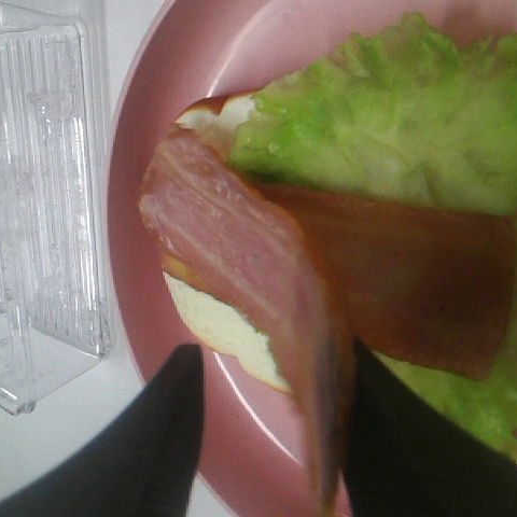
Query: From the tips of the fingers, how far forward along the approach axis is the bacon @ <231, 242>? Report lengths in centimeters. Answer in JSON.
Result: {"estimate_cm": 4.9}
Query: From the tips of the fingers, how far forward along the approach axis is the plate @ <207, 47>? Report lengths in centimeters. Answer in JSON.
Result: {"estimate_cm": 9.3}
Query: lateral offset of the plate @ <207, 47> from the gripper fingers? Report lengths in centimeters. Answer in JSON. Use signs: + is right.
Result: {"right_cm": -1.5}
